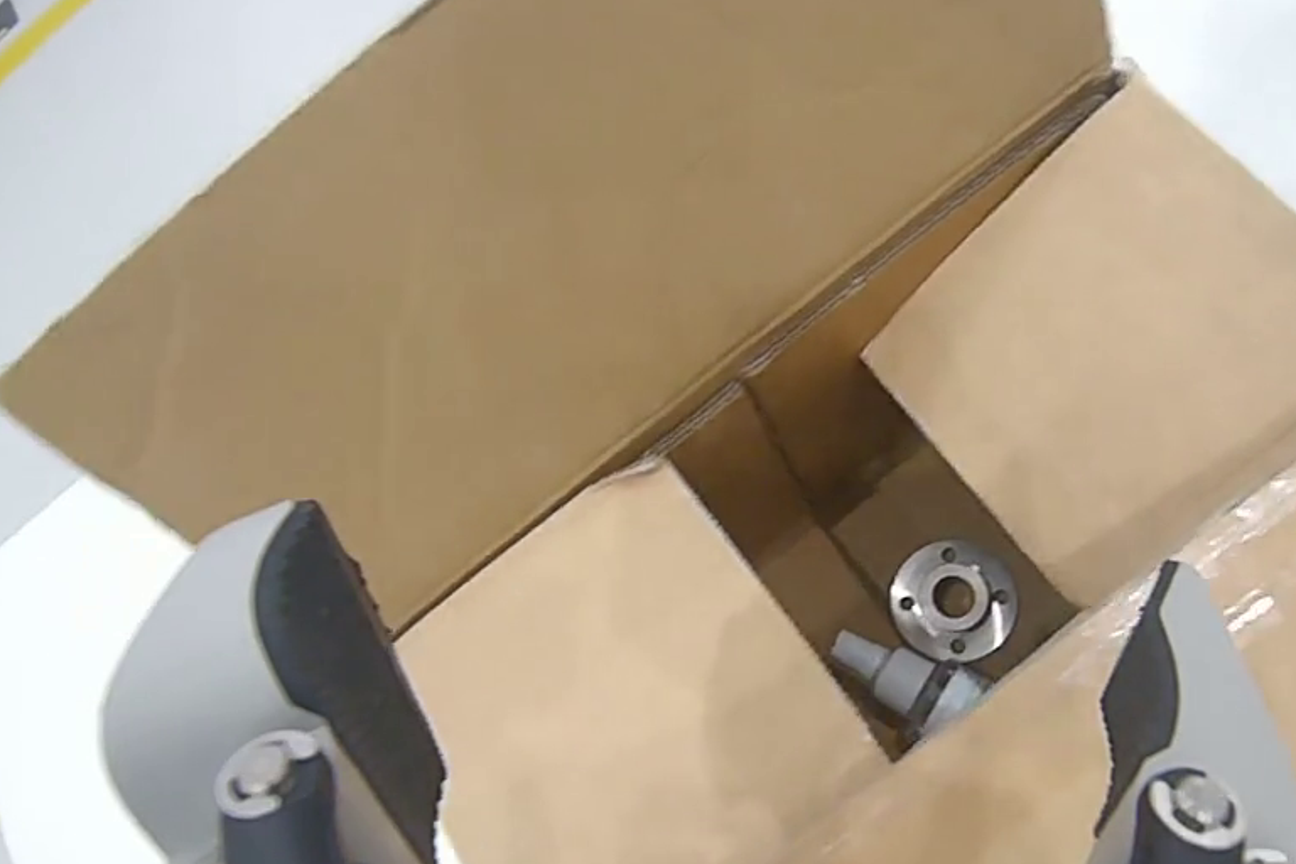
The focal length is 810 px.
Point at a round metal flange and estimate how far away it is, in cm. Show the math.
Pixel: (954, 596)
Edges: (890, 601), (1016, 601)
Size in the image = 1016 - 890 = 126 px
Real size ≈ 5.8 cm
Distance = focal length × real size / size in the image = 810 × 5.8 / 126 = 37.3 cm
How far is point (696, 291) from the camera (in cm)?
23.8
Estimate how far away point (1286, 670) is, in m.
0.20
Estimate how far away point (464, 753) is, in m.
0.25
